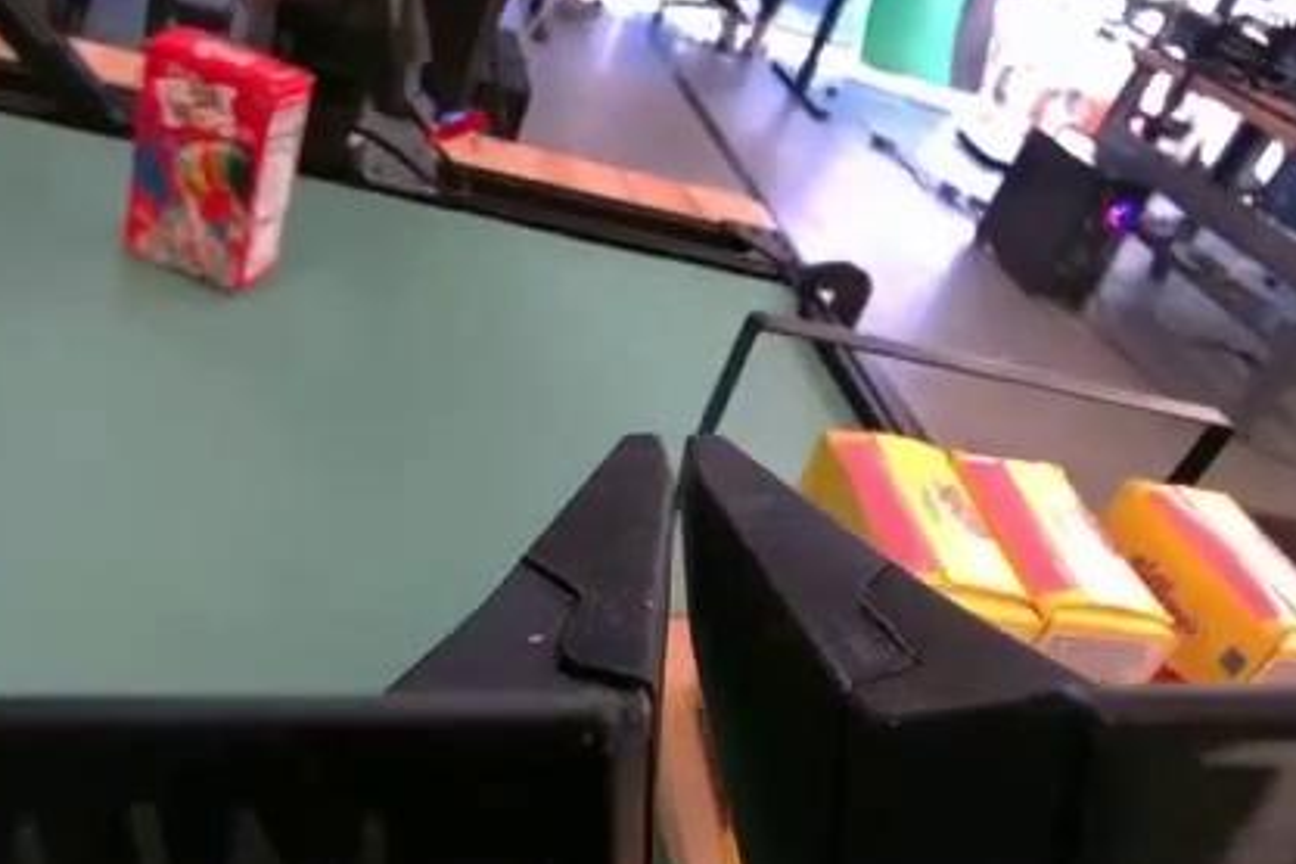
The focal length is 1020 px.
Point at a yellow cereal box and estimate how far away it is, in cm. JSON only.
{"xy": [1111, 632], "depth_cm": 26.8}
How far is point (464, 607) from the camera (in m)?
0.42
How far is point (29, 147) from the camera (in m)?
0.62
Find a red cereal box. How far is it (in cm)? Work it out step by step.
Pixel: (219, 110)
Edge pixels: (187, 272), (234, 43)
Size in pixels = sqrt((234 - 187)^2 + (272 - 43)^2) = 234 px
True size: about 12.7 cm
Depth = focal length * true size / size in pixels = 1020 * 12.7 / 234 = 55.4 cm
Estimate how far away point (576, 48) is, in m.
4.11
